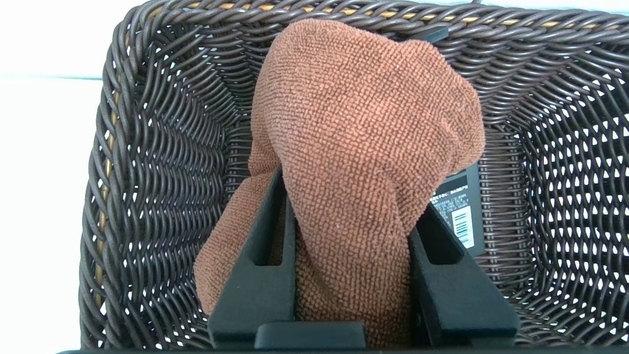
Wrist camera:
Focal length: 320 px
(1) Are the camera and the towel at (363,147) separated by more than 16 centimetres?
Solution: no
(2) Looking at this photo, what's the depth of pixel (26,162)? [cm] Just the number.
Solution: 24.9
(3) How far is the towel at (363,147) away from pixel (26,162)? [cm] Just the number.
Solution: 28.2
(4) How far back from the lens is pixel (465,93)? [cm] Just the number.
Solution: 13.5
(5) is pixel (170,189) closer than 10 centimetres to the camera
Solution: no
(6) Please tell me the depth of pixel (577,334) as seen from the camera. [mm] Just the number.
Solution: 186
